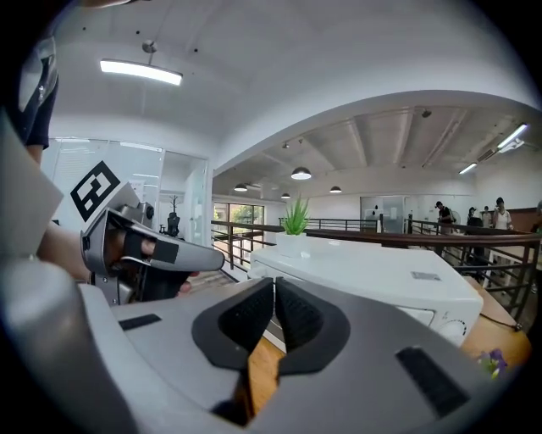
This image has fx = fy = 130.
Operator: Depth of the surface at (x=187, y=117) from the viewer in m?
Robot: 2.0 m.
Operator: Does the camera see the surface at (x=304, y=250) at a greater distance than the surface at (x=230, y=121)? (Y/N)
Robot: N.
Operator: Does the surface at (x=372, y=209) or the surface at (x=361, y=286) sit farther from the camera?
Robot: The surface at (x=372, y=209).
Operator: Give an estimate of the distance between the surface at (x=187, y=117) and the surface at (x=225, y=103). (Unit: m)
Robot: 0.9 m.
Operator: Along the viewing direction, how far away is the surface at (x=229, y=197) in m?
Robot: 5.8 m.
